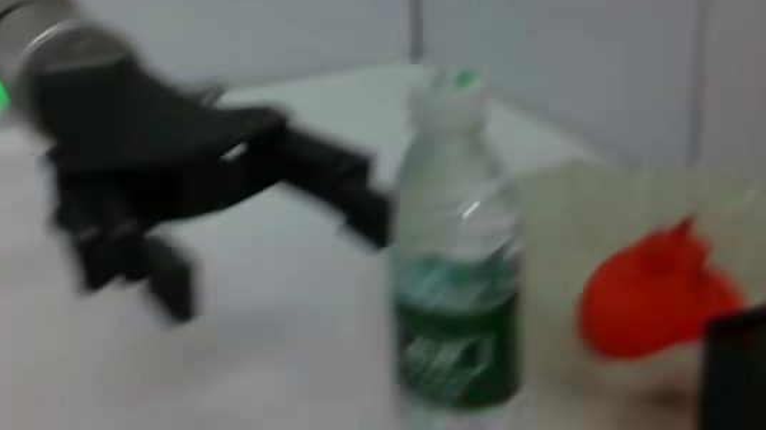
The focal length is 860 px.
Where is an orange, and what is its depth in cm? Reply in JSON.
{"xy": [650, 295], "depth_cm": 42.4}
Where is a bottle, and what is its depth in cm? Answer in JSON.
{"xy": [456, 277], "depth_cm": 36.7}
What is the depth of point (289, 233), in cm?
61.4
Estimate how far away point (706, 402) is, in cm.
31.1
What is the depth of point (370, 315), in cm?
51.3
